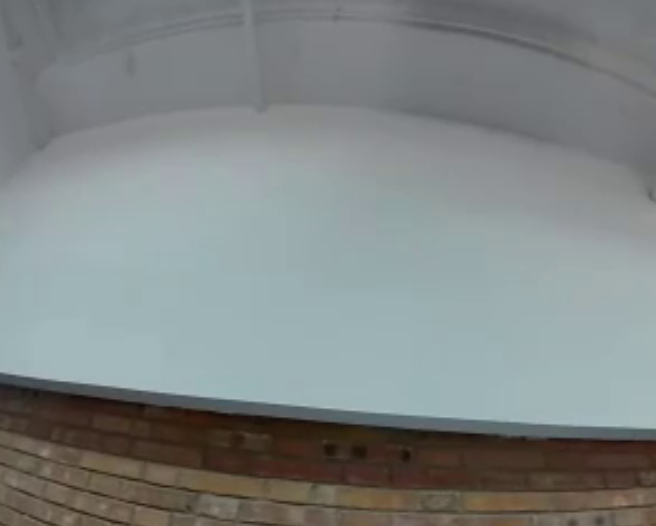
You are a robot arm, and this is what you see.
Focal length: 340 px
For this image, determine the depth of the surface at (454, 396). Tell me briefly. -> Around 68.8 cm.
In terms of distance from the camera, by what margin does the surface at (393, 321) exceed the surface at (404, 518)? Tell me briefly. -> Something like 25.2 cm.
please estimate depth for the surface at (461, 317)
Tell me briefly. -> Looks like 85.5 cm.
